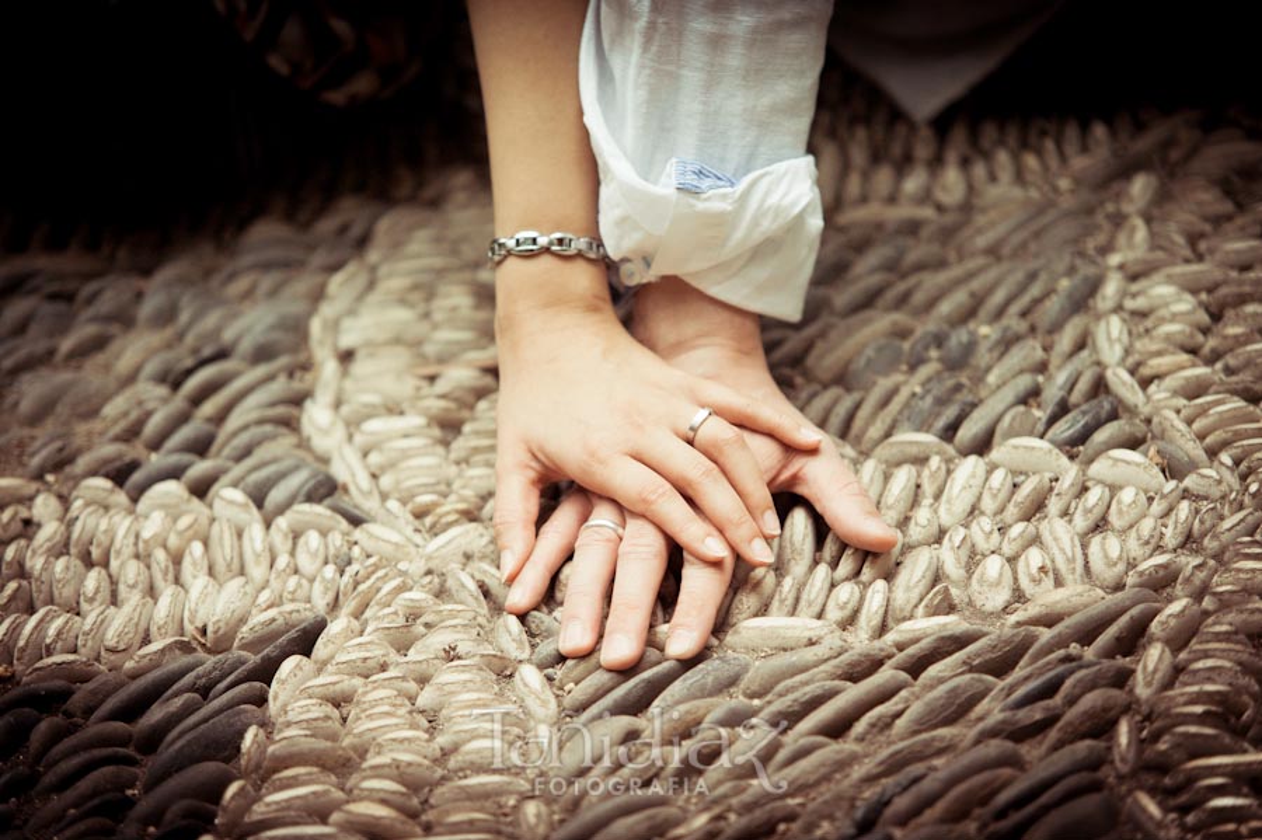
3D distance between the pale beige pebble at <777, 633> and the dark gray pebble at <950, 780> = 11.0cm
the silver chain bracelet size along longest axis = 6.3cm
depth to the dark gray pebble at <950, 780> = 61.8cm
the pale beige pebble at <777, 633> estimated length = 5.3cm
distance camera to the pale beige pebble at <777, 633> = 69.0cm
the dark gray pebble at <950, 780> tip-to-tip length = 6.4cm
estimated depth of the silver chain bracelet = 79.8cm
